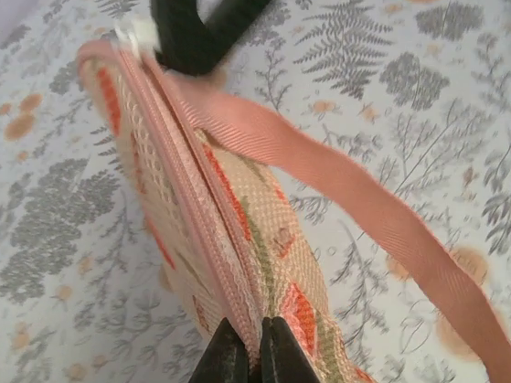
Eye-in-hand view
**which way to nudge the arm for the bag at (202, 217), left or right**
For the bag at (202, 217), it's left.

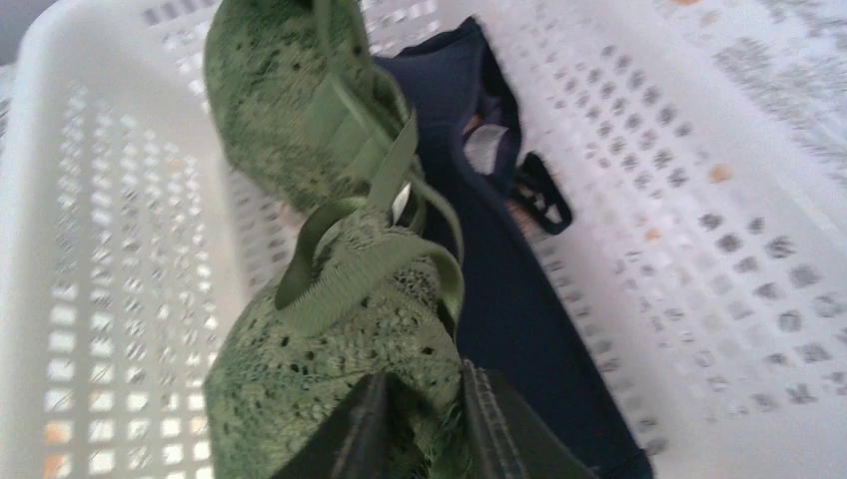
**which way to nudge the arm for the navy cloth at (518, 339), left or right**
For the navy cloth at (518, 339), it's right.

